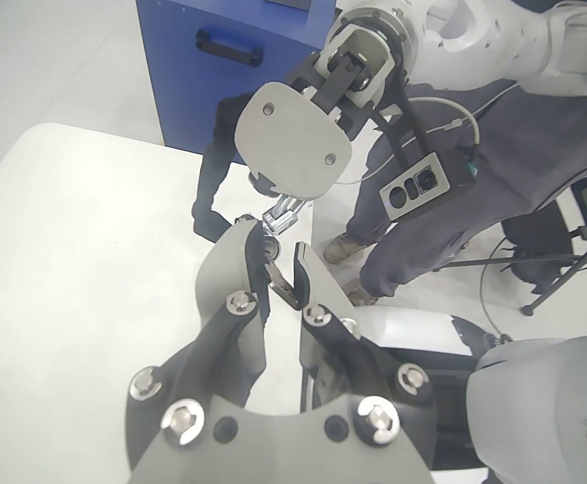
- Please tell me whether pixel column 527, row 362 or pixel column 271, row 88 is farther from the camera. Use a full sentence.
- Looking at pixel column 527, row 362 and pixel column 271, row 88, the one further back is pixel column 527, row 362.
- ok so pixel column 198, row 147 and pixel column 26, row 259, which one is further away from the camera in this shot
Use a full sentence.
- Depth comparison of pixel column 198, row 147 and pixel column 26, row 259: the farther is pixel column 198, row 147.
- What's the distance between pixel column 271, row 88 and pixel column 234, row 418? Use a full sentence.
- Pixel column 271, row 88 and pixel column 234, row 418 sit about 13.7 centimetres from each other.
